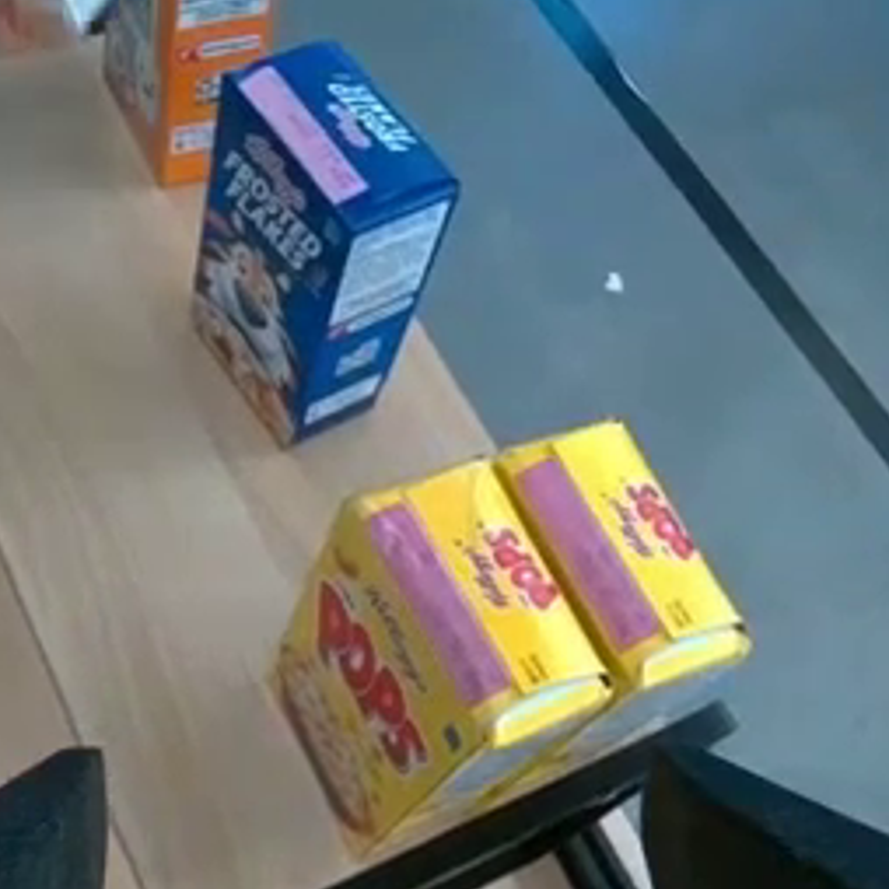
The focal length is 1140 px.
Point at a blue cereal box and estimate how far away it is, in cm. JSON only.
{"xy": [334, 194], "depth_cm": 33.6}
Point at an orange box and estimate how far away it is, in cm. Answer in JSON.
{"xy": [194, 19], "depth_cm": 41.5}
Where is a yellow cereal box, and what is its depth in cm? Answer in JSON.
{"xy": [442, 677], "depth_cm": 28.0}
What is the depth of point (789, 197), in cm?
209.7
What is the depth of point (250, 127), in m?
0.354
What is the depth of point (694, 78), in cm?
220.9
